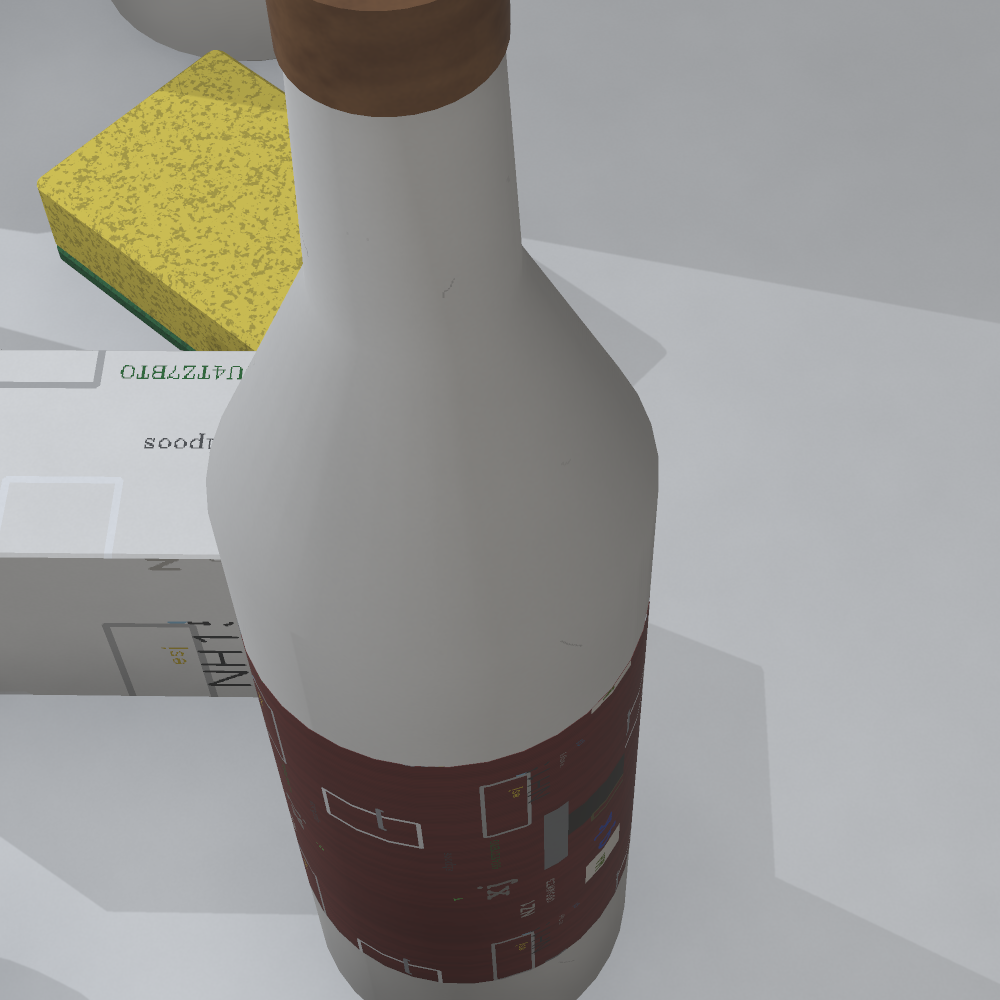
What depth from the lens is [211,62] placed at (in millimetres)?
593

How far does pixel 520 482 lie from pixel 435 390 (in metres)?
0.022

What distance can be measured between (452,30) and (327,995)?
0.299m

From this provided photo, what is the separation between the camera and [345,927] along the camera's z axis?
0.428 m

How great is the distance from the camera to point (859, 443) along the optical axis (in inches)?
21.76

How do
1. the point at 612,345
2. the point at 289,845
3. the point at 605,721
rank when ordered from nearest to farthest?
the point at 605,721 < the point at 289,845 < the point at 612,345

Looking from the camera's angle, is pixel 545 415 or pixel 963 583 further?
pixel 963 583

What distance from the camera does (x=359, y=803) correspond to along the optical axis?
14.05 inches

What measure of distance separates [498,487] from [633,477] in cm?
3.2

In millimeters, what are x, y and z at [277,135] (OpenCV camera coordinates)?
(-66, -108, 576)

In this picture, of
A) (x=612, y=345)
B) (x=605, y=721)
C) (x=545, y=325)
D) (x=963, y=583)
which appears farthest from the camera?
(x=612, y=345)

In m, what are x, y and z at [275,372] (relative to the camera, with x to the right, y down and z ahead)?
(-0.034, -0.019, 0.294)

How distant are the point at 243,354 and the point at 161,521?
5.2 centimetres

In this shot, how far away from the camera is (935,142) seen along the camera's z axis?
0.615 m

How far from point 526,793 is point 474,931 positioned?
62 millimetres

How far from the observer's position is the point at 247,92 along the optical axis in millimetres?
586

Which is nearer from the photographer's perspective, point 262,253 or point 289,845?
point 289,845

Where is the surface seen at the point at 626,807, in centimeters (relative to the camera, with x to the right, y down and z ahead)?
(2.7, 6.5, 40.9)

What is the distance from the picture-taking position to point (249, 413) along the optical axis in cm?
30.5

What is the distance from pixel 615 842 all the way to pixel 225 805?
0.127 m

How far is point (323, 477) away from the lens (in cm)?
29.1

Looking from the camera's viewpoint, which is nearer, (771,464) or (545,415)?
(545,415)

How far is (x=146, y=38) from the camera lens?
649mm
